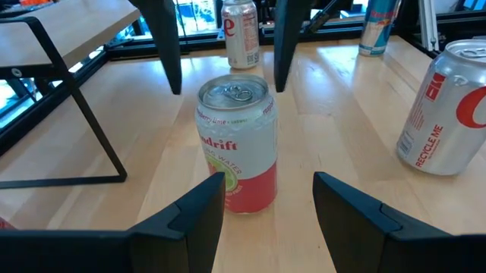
The silver can at [238, 10] sideways from the fingers: how far? No need to be exact. Answer in a sentence.
Answer:
Laterally, the silver can at [238, 10] lies away from the gripper tips by 0.02 m to the left.
If we only count the gripper's forward direction, how far is the silver can at [238, 10] from the fingertips? No need to be exact. Answer in a sentence.
Answer:
The axial distance from the jaws to the silver can at [238, 10] is 0.38 m.
